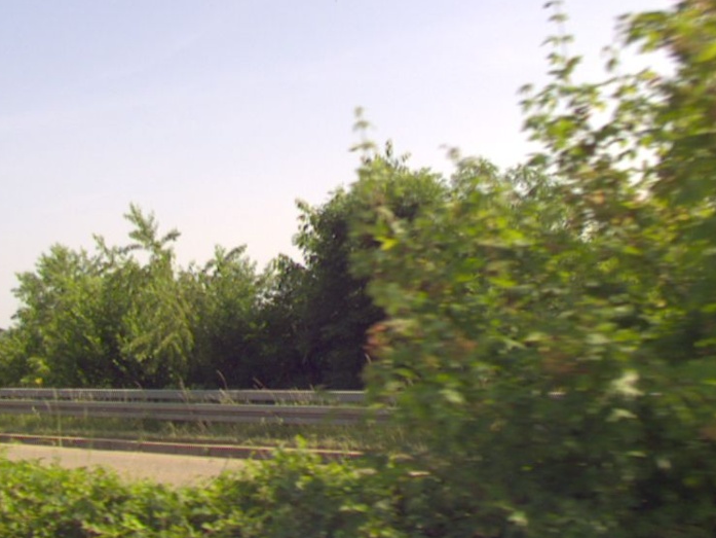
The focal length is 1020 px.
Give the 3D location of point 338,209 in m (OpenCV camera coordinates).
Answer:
(-0.40, -1.10, 20.14)

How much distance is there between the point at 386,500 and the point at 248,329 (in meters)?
11.3

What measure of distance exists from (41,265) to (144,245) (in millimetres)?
10441

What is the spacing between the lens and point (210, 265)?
2639 cm

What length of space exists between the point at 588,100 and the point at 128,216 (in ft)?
70.4

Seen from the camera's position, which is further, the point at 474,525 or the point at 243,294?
the point at 243,294

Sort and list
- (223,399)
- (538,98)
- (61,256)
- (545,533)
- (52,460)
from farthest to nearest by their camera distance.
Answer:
1. (61,256)
2. (223,399)
3. (545,533)
4. (52,460)
5. (538,98)

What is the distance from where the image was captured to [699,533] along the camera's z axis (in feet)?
31.9

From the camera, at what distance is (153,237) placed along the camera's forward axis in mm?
24244

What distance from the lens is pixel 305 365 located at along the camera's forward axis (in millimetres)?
22851

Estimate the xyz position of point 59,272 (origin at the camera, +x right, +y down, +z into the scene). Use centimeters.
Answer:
(-1005, 12, 3376)

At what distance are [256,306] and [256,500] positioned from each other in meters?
10.2

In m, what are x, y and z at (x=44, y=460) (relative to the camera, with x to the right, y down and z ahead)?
(-1.72, 1.02, 5.43)

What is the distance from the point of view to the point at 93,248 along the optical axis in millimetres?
25436

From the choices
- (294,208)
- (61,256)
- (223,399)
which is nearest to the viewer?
(223,399)

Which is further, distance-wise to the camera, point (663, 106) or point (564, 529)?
point (564, 529)

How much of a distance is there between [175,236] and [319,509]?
13.4m

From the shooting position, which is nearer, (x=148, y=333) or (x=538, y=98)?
(x=538, y=98)

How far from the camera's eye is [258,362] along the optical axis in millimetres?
22578

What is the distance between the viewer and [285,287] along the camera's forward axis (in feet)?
73.4

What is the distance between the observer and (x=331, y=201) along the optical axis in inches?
976

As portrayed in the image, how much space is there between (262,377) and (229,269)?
3829mm

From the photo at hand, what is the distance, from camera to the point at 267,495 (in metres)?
13.3
